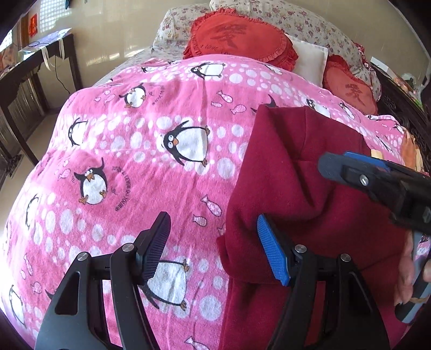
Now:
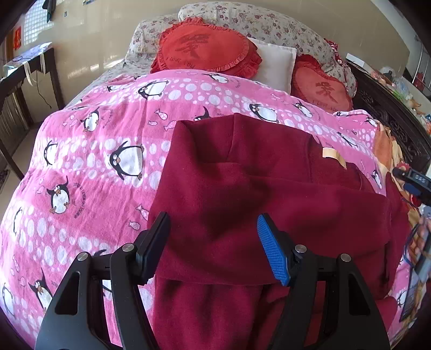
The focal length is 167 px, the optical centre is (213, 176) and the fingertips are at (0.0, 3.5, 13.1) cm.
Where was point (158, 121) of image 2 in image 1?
[223, 103]
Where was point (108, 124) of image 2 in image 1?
[160, 100]
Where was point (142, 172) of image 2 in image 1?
[208, 158]
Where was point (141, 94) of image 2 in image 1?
[195, 73]
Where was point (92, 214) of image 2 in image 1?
[141, 207]
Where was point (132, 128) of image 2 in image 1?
[193, 107]
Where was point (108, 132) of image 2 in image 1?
[161, 109]
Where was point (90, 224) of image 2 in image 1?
[139, 219]
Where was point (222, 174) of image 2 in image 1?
[305, 168]
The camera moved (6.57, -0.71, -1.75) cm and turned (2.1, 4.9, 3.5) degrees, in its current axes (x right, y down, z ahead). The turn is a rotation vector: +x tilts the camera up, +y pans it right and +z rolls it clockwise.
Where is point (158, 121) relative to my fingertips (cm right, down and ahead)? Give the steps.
Same point in image 1: (223, 103)
Lens distortion: too large to triangulate
Estimated depth: about 21.3 cm
Right of the camera: about -7.5 cm
Down from the camera: about -7.6 cm
From the fingertips = (right, down, depth) - fingertips = (-7.5, -7.6, 21.3) - (0.0, 3.5, 13.1) = (-7.5, -11.1, 8.2) cm
If I closed now, would that point be between the fingertips? no
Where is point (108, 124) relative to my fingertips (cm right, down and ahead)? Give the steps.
Same point in image 1: (160, 100)
Lens distortion: too large to triangulate
Estimated depth: about 20.3 cm
Right of the camera: about -15.5 cm
Down from the camera: about -7.7 cm
From the fingertips = (right, down, depth) - fingertips = (-15.5, -7.7, 20.3) - (0.0, 3.5, 13.1) = (-15.5, -11.2, 7.2) cm
If I closed now, would that point be between the fingertips? no
